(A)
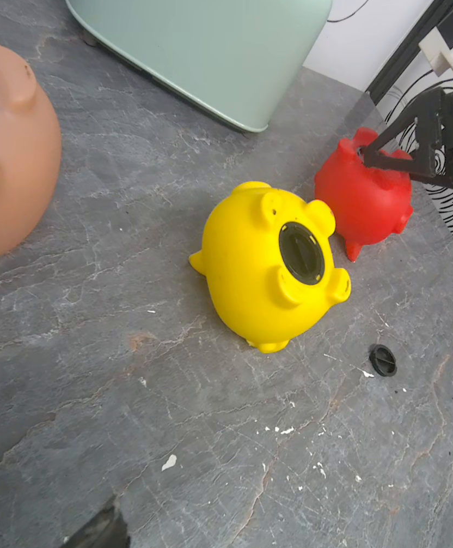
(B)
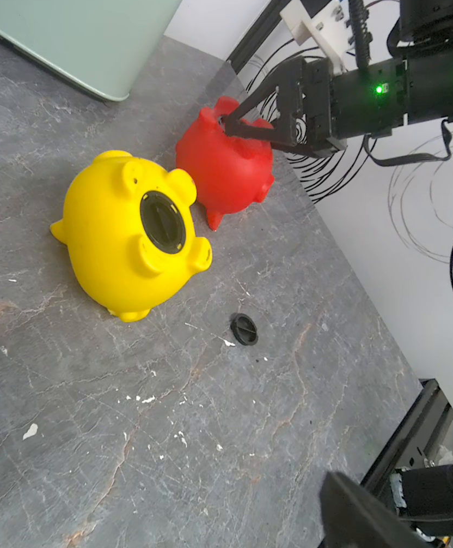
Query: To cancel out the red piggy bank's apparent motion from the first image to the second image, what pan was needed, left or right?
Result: Left.
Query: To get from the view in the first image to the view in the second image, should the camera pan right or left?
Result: Right.
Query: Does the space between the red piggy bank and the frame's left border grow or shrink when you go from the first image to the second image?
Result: Shrink.
